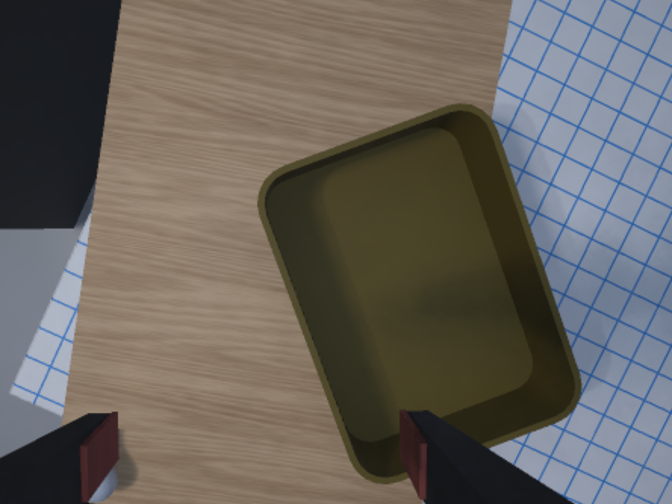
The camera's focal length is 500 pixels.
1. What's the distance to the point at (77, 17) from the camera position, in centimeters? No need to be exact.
The camera is separated from the point at (77, 17) by 74 centimeters.
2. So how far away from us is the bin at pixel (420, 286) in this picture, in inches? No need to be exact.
The bin at pixel (420, 286) sits 14 inches from the camera.
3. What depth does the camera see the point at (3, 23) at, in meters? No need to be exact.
Seen from the camera, the point at (3, 23) lies at a depth of 0.59 meters.
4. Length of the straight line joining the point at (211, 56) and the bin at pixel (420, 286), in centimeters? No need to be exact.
A straight line from the point at (211, 56) to the bin at pixel (420, 286) would be 22 centimeters long.
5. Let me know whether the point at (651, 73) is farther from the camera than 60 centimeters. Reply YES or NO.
NO
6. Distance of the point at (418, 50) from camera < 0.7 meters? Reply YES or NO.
YES
